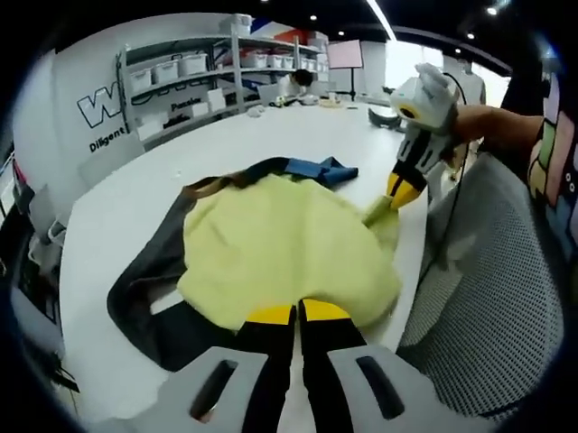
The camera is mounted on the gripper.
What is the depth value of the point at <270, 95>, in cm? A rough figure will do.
Around 202 centimeters.
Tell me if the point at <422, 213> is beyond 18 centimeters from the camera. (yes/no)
Yes.
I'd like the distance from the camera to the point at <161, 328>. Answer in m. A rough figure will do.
Around 0.15 meters.
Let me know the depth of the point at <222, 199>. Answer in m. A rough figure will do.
Around 0.35 meters.
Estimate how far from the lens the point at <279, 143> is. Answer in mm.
Around 582 millimeters.
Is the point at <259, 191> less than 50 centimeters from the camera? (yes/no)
Yes.
